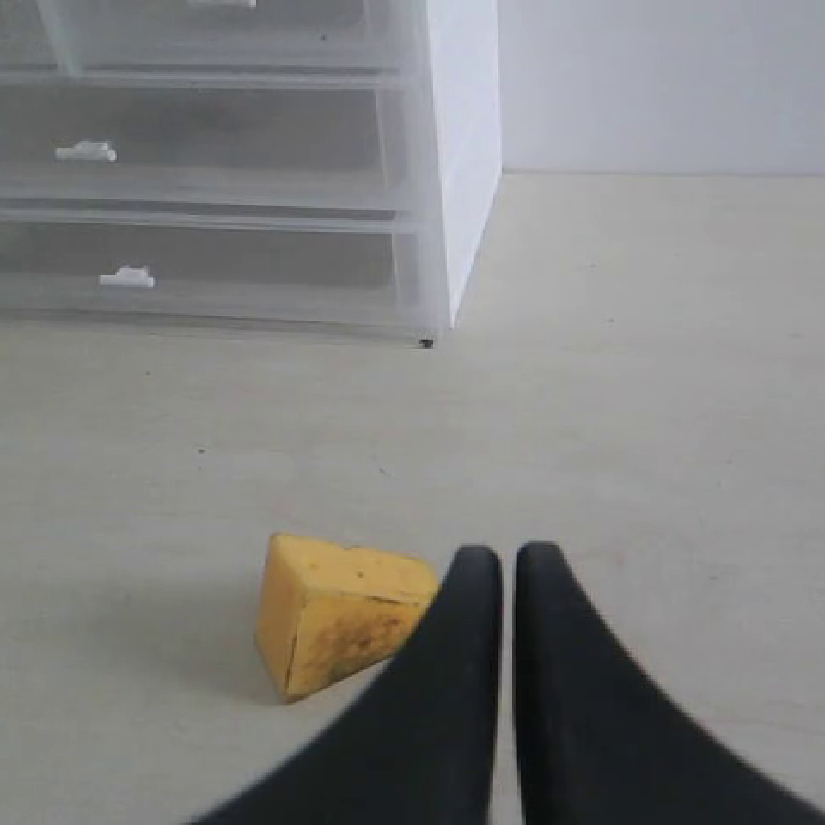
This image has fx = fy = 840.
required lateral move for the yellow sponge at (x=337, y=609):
left
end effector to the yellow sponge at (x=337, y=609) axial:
0.139 m
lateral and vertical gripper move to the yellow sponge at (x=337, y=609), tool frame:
0.057 m to the left, 0.100 m down
